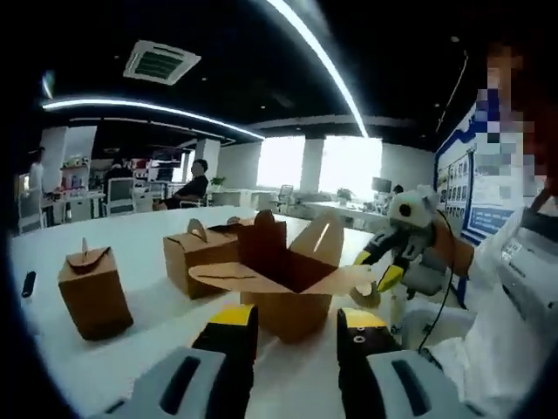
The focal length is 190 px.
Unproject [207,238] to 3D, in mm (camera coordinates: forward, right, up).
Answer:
(290, -143, -25)

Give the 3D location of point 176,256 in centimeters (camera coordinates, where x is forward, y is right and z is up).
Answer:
(24.8, -18.3, -5.0)

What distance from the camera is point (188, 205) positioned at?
86.48 inches

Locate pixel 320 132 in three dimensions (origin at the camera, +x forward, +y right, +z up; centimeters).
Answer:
(444.5, 75.2, 244.7)

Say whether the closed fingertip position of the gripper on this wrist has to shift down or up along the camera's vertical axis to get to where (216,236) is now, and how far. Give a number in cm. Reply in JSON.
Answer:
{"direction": "up", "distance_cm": 2.8}

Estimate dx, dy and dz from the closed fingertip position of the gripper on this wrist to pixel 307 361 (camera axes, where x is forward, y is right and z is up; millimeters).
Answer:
(41, 20, -104)

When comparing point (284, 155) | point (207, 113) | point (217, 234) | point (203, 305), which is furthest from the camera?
point (284, 155)

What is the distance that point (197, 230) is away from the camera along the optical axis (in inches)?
11.37

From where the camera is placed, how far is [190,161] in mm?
4999

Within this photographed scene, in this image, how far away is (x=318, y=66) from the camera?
72.86 inches

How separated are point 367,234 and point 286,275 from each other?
0.700 m

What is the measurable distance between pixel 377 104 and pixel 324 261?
11.714ft

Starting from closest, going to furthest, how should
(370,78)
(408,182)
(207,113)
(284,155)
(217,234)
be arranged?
(217,234) < (370,78) < (207,113) < (408,182) < (284,155)

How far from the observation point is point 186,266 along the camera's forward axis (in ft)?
0.763

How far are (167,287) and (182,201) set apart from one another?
7.407 feet

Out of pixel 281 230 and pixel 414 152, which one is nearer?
pixel 281 230

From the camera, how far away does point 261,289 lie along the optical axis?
0.498 ft

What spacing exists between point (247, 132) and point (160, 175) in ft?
9.272

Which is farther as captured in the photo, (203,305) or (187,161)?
(187,161)

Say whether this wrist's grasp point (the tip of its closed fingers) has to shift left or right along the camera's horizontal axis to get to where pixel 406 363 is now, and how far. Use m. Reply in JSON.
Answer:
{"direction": "right", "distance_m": 0.048}

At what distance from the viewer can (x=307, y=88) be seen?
251.8 centimetres

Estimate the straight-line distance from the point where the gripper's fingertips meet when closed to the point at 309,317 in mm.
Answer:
110

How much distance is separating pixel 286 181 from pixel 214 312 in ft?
16.256

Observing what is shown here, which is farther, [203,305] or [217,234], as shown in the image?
[217,234]

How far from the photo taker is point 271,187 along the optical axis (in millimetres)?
5183

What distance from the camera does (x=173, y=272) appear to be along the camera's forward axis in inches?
10.38

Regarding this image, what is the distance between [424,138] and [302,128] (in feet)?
10.624
